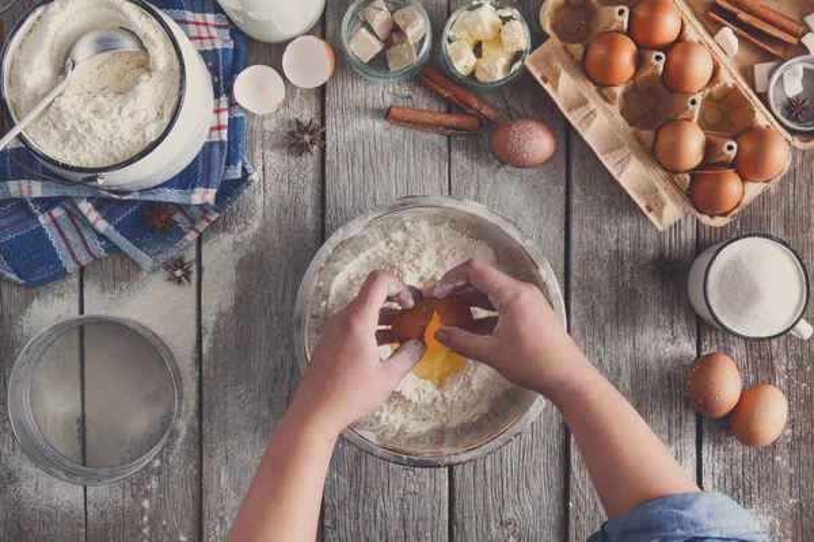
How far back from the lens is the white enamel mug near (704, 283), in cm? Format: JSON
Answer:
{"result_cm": 97.3}
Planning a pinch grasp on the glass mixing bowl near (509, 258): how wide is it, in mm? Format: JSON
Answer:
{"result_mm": 224}
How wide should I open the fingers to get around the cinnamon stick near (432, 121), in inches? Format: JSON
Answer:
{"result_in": 0.7}
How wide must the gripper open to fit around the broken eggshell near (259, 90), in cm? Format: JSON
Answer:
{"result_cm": 4.5}
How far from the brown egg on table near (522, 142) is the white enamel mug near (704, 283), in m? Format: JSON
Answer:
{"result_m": 0.198}
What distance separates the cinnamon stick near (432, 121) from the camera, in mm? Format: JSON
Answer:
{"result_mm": 997}
